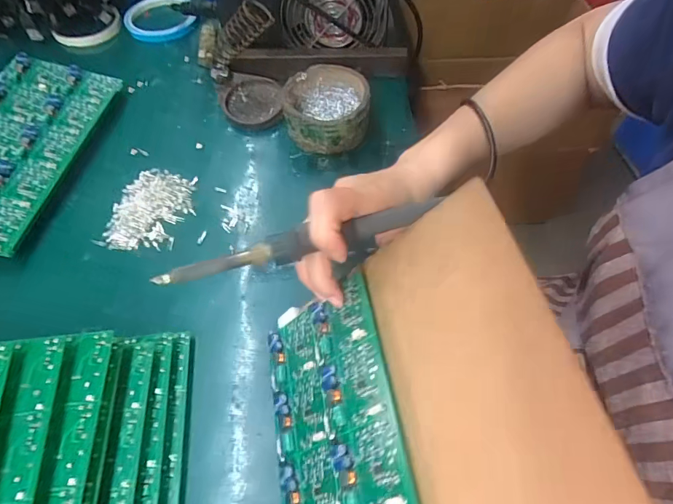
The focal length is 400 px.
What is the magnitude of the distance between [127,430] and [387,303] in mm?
188

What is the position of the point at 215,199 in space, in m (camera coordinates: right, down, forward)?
(-0.113, -0.051, 0.403)

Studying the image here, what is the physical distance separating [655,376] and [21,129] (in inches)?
21.19

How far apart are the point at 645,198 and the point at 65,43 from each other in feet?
2.032

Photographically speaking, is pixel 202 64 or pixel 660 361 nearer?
pixel 660 361

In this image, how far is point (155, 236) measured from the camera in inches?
15.07

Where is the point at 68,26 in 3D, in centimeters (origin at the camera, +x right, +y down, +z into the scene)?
(-31.2, -26.6, 50.8)

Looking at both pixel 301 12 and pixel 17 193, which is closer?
pixel 17 193

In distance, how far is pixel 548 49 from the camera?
34.2 centimetres

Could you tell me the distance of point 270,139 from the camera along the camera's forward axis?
0.435 metres

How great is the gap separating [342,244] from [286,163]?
8.27 inches

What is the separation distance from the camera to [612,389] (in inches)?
8.51

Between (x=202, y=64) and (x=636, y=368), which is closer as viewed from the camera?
(x=636, y=368)

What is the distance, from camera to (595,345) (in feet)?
0.764

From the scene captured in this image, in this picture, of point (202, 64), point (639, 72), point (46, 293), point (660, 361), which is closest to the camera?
point (660, 361)

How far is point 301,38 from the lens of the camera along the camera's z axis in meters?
0.458

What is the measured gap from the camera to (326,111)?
1.394 feet

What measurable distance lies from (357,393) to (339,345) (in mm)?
34

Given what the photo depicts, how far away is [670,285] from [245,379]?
0.280 metres

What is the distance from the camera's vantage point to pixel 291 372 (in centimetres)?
29.5

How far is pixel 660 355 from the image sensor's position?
0.179 metres

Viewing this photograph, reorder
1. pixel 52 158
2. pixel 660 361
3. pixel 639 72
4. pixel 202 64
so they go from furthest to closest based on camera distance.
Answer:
1. pixel 202 64
2. pixel 52 158
3. pixel 639 72
4. pixel 660 361

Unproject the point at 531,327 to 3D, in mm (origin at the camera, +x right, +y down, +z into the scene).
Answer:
(96, 37, 190)
